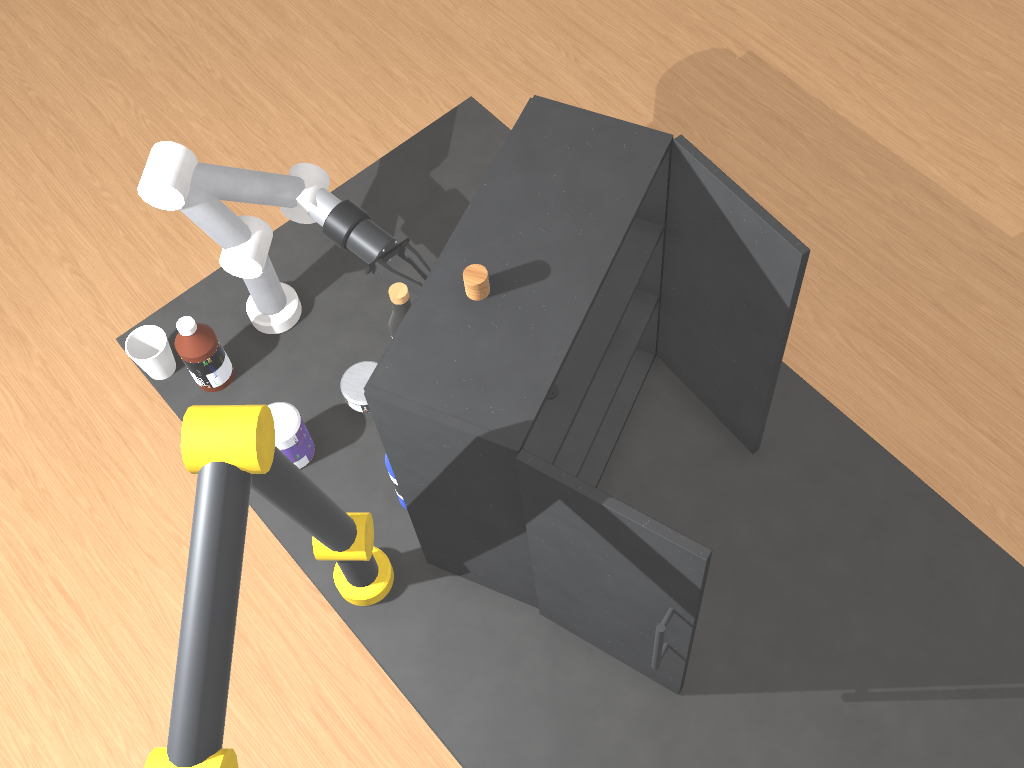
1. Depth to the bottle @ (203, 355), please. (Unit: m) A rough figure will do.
roughly 1.9 m
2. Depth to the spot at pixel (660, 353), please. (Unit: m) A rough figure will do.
roughly 2.0 m
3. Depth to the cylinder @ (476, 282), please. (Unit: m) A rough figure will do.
roughly 1.4 m
